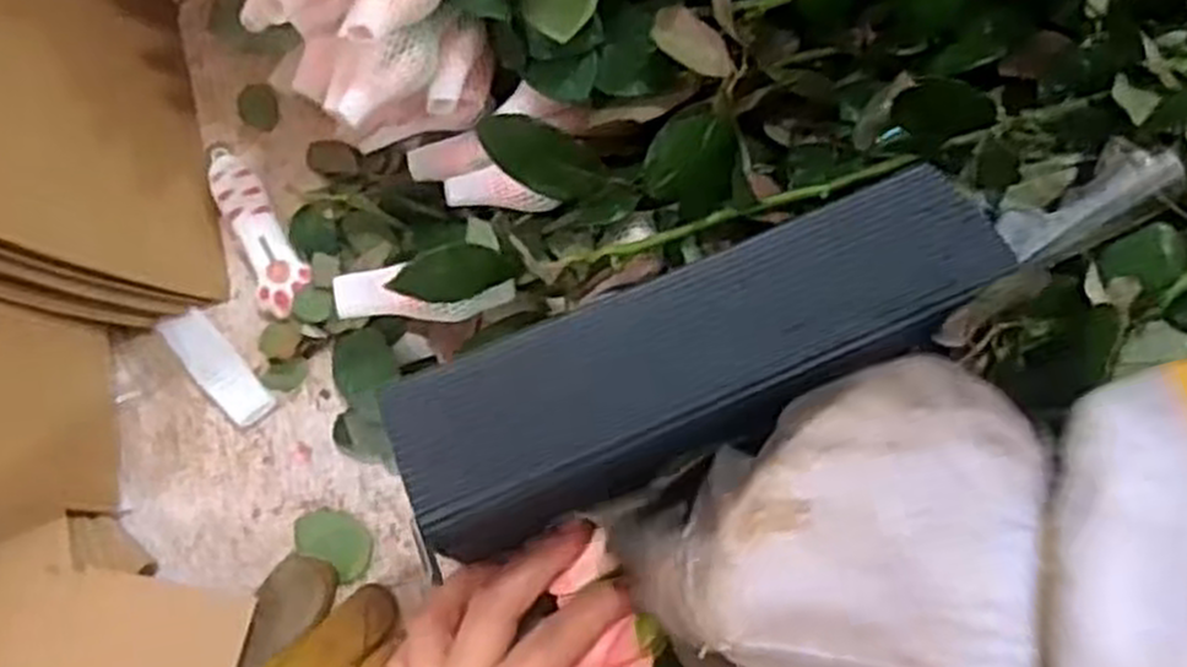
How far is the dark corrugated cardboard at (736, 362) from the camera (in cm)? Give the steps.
Edges: (406, 483), (1003, 237)
Real span parallel to the image plane ≈ 21.0 cm
Span in the image = sqrt((1003 - 406)^2 + (483 - 237)^2) = 646 px
Focal length ≈ 950 px
Distance = focal length * real span / span in the image = 950 * 21.0 / 646 = 30.9 cm
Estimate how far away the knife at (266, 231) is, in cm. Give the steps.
Edges: (217, 145), (289, 315)
Real span parallel to the image plane ≈ 10.3 cm
Span in the image = sqrt((289 - 217)^2 + (315 - 145)^2) = 185 px
Distance = focal length * real span / span in the image = 950 * 10.3 / 185 = 52.9 cm
